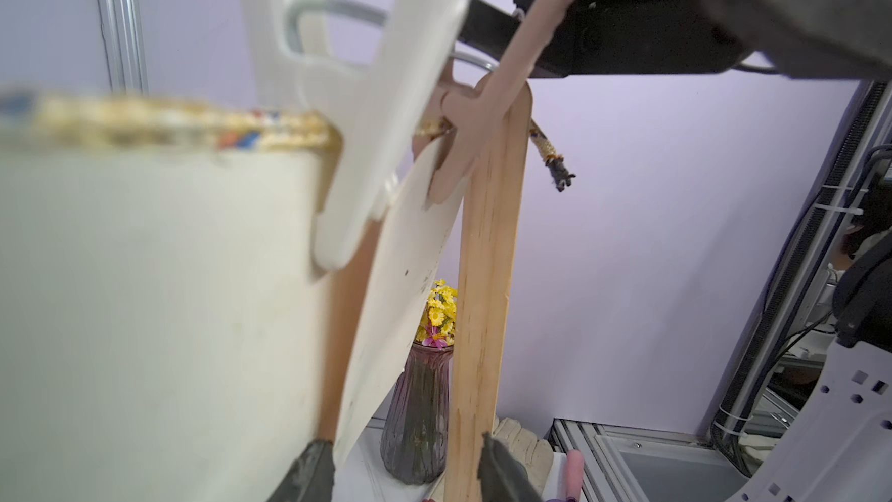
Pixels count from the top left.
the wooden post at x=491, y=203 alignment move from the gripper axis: right by 3.9 cm, up by 3.8 cm
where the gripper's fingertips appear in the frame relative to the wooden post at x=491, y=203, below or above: below
